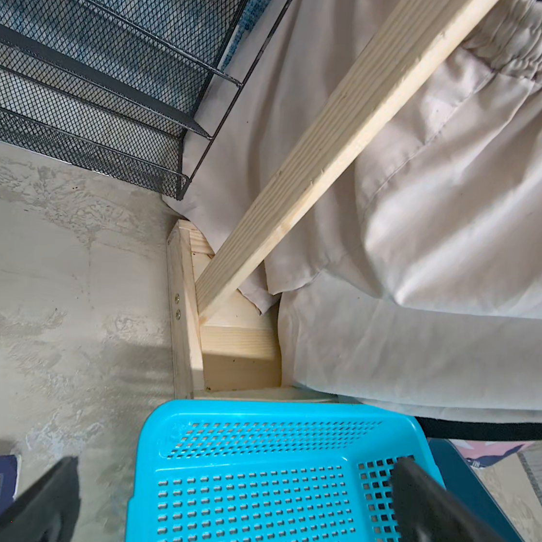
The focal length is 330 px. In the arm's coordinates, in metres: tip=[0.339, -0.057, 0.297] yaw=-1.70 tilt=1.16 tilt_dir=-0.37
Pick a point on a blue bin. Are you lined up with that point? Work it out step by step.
Blue bin: pixel (261, 479)
Going straight down, the gripper lands at: (93, 494)
Error right in the picture: about 0.175 m
Error up in the picture: about 0.016 m
Picture right, in the arm's axes = (cos(yaw), sin(yaw)) = (cos(-1.70), sin(-1.70)) = (-0.129, -0.992)
Picture up, in the arm's axes = (-sin(yaw), cos(yaw)) = (0.992, -0.129)
Move = error right * picture right + error up * picture up = 0.175 * (-0.129, -0.992) + 0.016 * (0.992, -0.129) = (-0.007, -0.176) m
Target = tip + move = (0.339, -0.057) + (-0.007, -0.176) = (0.332, -0.233) m
Length of the move = sqrt((-0.007)^2 + (-0.176)^2) = 0.176 m
Lined up (within 0.02 m)? 0.176 >= 0.02, so no
